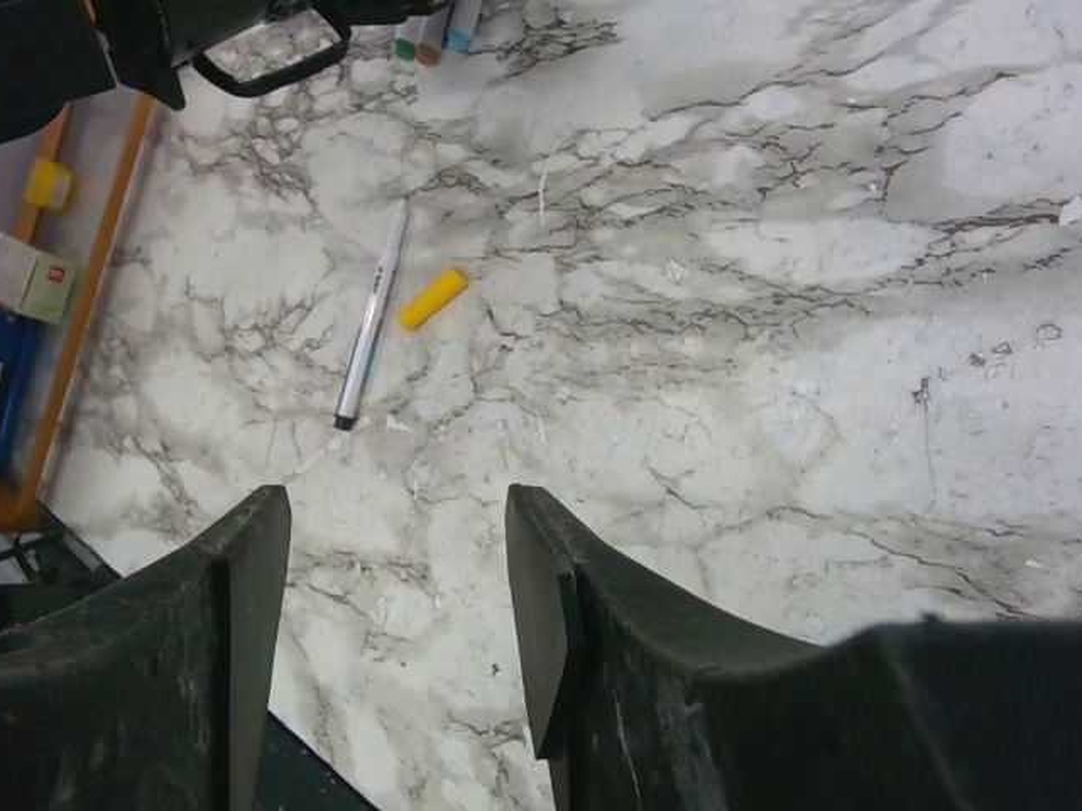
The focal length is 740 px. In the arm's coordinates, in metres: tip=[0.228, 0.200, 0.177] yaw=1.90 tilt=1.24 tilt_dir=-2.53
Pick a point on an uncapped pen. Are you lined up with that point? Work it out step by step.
Uncapped pen: at (371, 321)
Going straight down, the gripper lands at: (696, 545)
Offset right in the image ≈ -0.156 m
Offset up in the image ≈ 0.126 m
Image right, in the arm's axes = (cos(yaw), sin(yaw)) = (cos(1.90), sin(1.90)) = (-0.323, 0.946)
Image up, in the arm's axes = (-sin(yaw), cos(yaw)) = (-0.946, -0.323)
Move = offset right · image right + offset up · image up = -0.156 · (-0.323, 0.946) + 0.126 · (-0.946, -0.323) = (-0.069, -0.188) m
Target = tip + move = (0.228, 0.200) + (-0.069, -0.188) = (0.159, 0.012) m
Distance to move = √((-0.069)² + (-0.188)²) = 0.200 m
Lined up (within 0.02 m)? 0.200 ≥ 0.02, so no
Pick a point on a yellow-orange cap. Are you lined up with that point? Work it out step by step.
Yellow-orange cap: at (433, 299)
Going straight down, the gripper lands at: (696, 545)
Offset right in the image ≈ -0.114 m
Offset up in the image ≈ 0.127 m
Image right, in the arm's axes = (cos(yaw), sin(yaw)) = (cos(1.90), sin(1.90)) = (-0.323, 0.946)
Image up, in the arm's axes = (-sin(yaw), cos(yaw)) = (-0.946, -0.323)
Move = offset right · image right + offset up · image up = -0.114 · (-0.323, 0.946) + 0.127 · (-0.946, -0.323) = (-0.083, -0.149) m
Target = tip + move = (0.228, 0.200) + (-0.083, -0.149) = (0.145, 0.051) m
Distance to move = √((-0.083)² + (-0.149)²) = 0.171 m
Lined up (within 0.02 m)? 0.171 ≥ 0.02, so no
